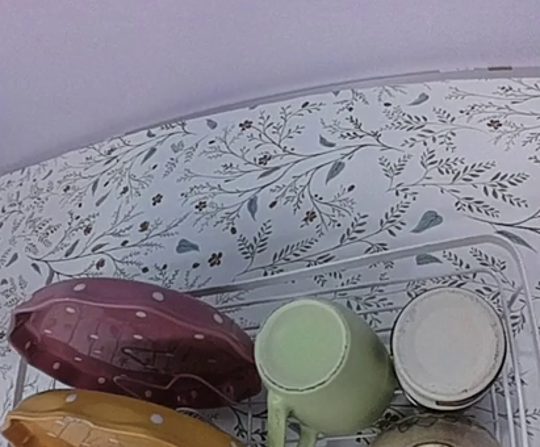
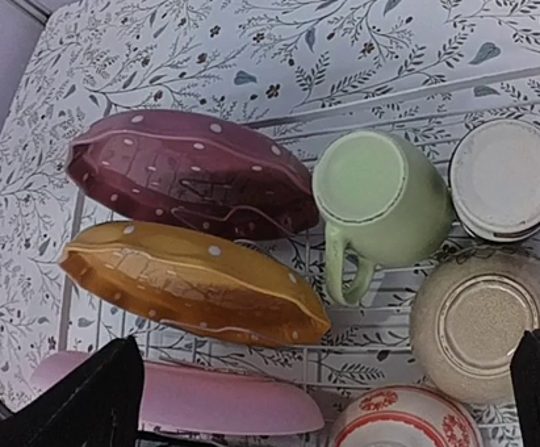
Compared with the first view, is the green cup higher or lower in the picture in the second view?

higher

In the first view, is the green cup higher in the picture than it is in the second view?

no

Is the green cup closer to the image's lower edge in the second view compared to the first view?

no

